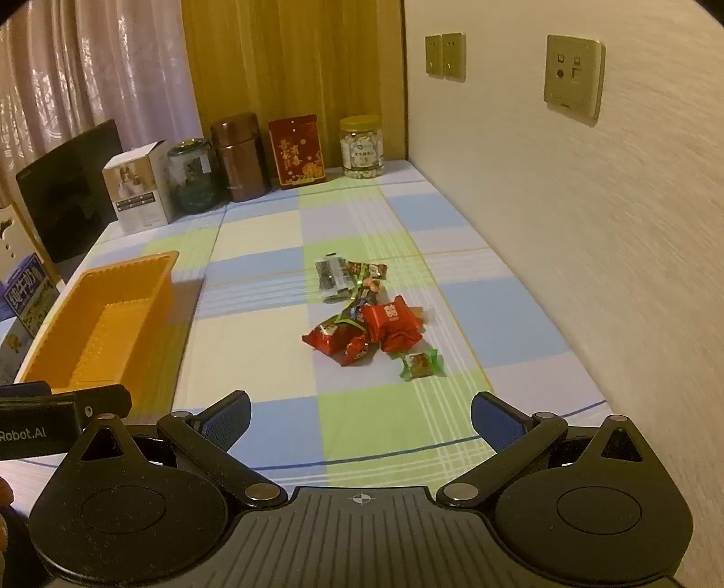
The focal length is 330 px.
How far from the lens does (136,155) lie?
56.6 centimetres

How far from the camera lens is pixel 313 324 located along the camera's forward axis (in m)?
0.414

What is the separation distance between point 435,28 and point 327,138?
386 mm

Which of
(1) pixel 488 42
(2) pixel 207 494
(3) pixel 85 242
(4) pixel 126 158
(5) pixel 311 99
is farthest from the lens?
(3) pixel 85 242

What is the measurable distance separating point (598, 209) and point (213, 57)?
802 millimetres

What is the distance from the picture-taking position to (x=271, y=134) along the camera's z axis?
2.098 ft

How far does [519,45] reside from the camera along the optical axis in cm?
28.5

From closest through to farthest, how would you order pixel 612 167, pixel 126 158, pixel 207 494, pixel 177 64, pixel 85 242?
pixel 207 494
pixel 612 167
pixel 126 158
pixel 85 242
pixel 177 64

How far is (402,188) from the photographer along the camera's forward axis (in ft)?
2.270

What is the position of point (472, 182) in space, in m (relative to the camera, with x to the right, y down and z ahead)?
(0.192, -0.225, 0.531)

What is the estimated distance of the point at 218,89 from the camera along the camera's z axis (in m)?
0.612

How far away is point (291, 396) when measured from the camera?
1.113 feet

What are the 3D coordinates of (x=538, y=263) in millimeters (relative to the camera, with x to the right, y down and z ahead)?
(233, -66, 399)

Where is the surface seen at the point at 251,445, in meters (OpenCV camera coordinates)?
(-0.105, 0.128, 0.299)

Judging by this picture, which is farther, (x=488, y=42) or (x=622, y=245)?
(x=488, y=42)

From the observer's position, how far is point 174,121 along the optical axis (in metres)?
1.278

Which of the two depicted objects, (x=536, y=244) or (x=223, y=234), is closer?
(x=536, y=244)

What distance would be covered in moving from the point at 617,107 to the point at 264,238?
56.3 centimetres

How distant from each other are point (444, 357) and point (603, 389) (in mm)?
193

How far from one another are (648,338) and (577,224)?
5.78 inches

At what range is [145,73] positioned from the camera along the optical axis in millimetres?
1056

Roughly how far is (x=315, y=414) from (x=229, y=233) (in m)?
0.446

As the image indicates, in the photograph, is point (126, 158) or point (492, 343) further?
point (126, 158)
